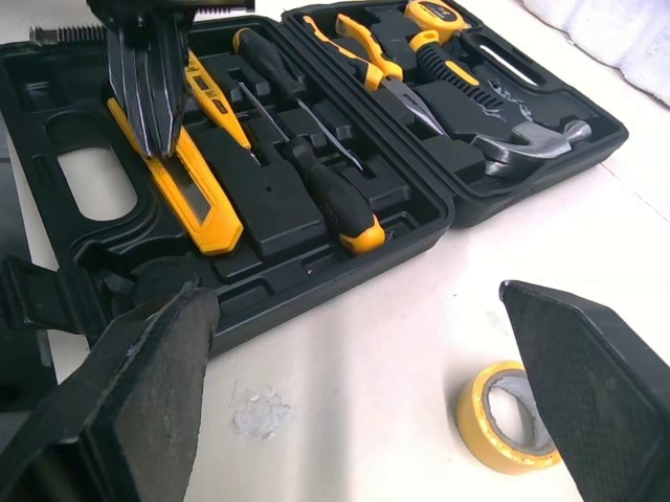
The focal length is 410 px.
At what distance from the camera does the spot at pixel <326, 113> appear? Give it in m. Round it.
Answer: 0.27 m
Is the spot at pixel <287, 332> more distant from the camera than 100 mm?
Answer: Yep
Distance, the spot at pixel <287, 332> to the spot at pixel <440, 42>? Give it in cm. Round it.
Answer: 30 cm
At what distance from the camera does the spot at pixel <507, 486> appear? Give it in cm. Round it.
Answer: 17 cm
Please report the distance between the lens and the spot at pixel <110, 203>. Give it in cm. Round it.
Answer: 22 cm
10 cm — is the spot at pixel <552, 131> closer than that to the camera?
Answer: Nope
